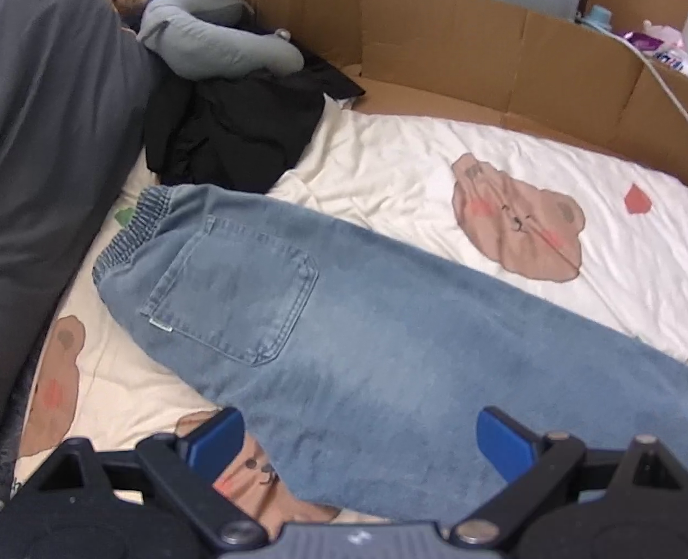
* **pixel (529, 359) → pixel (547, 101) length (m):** 0.506
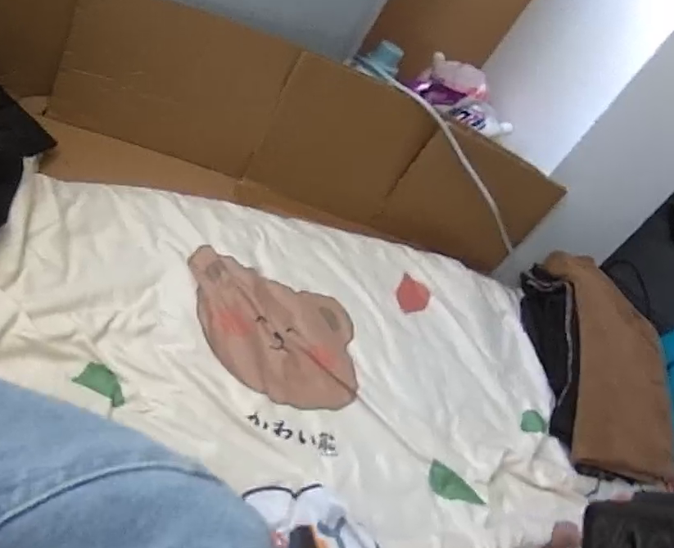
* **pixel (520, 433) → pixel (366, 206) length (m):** 0.414
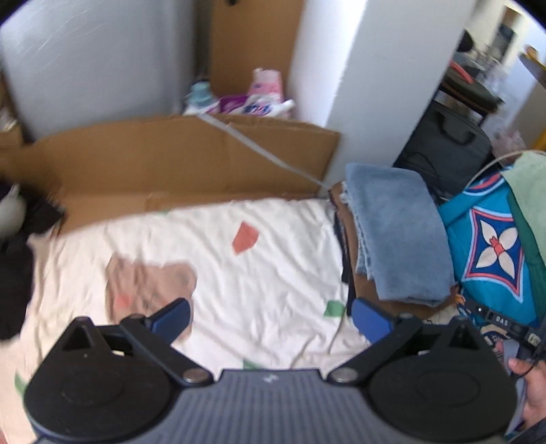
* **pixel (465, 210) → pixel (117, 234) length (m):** 0.837
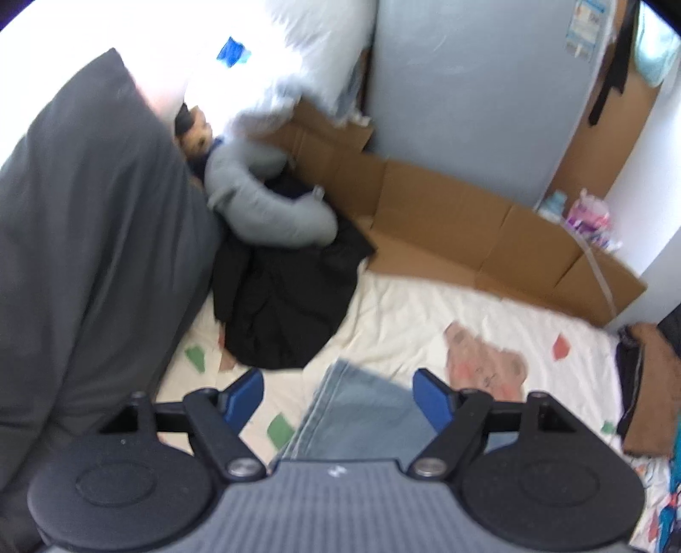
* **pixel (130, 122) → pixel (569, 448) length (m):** 0.510
